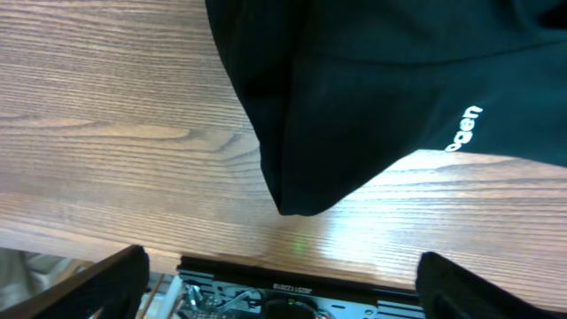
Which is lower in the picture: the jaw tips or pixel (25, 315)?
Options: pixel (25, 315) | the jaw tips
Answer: pixel (25, 315)
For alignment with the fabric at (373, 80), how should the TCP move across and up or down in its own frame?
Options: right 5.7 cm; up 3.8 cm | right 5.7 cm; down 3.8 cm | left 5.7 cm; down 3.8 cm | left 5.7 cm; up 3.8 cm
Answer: right 5.7 cm; up 3.8 cm
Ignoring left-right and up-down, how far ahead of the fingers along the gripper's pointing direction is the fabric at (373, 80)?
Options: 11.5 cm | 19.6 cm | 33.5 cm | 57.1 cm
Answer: 11.5 cm
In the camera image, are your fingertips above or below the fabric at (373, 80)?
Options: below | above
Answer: below
